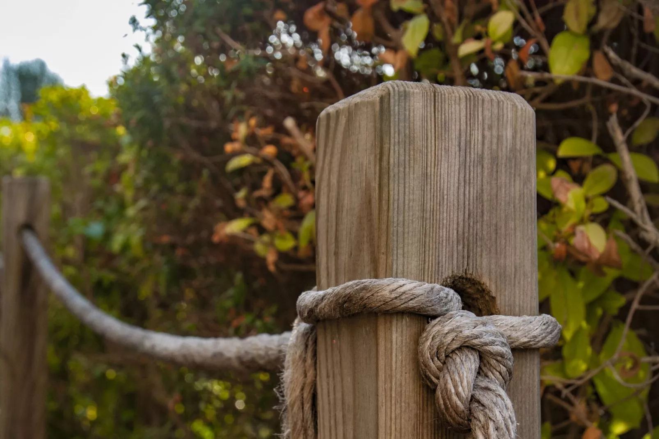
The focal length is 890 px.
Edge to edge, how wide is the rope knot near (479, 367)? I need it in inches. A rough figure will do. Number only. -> 2
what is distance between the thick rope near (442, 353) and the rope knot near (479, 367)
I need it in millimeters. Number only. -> 23
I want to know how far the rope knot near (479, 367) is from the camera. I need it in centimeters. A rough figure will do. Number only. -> 48
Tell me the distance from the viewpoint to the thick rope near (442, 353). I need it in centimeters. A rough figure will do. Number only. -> 47
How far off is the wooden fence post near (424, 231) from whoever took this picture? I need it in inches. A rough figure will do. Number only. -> 19
